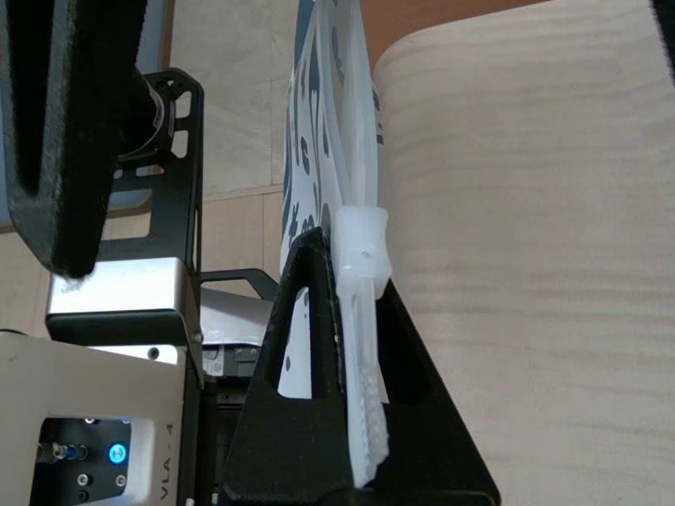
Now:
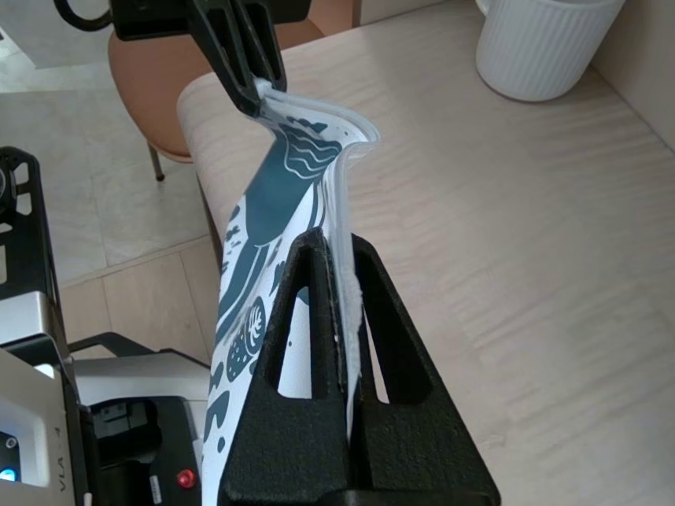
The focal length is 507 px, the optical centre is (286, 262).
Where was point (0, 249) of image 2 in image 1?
[147, 193]
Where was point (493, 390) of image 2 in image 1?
out of view
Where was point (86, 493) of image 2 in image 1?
[189, 498]
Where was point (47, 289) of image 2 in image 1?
[187, 251]
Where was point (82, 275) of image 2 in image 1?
[244, 188]
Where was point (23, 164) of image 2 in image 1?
[187, 94]
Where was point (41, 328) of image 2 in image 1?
[172, 300]
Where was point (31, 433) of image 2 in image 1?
[142, 432]
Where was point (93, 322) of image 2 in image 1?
[245, 244]
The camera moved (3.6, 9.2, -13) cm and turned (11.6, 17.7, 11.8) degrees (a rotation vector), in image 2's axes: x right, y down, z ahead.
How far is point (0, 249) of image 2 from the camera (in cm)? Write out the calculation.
Same point in image 1: (147, 193)
Lens distortion: small
Without the rotation = (147, 193) rotated by (-11.6, -17.7, -11.8) degrees = (-45, 346)
Parallax in y = 346 - 249 = 97 px
Pixels from centre = 346 - 262 = 84 px
Depth = (focal length * move down - pixels from centre * move ahead) / parallax = (507 * 9.2 - 84 * (-13)) / 97 = (4664.4 - (-1092)) / 97 = 5756.4 / 97 = 59.3 cm
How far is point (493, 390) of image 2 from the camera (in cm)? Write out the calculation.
Same point in image 1: out of view, so can't triangulate
Estimated depth: about 31.2 cm
